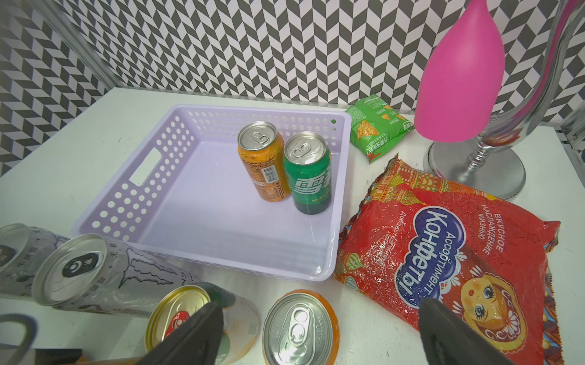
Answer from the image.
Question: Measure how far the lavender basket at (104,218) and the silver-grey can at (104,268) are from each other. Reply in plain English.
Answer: About 0.188 meters.

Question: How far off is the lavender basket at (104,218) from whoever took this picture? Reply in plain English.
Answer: Estimated at 0.299 meters.

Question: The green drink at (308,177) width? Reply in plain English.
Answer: Somewhere near 0.061 meters.

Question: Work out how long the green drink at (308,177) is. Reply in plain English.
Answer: It measures roughly 0.120 meters.

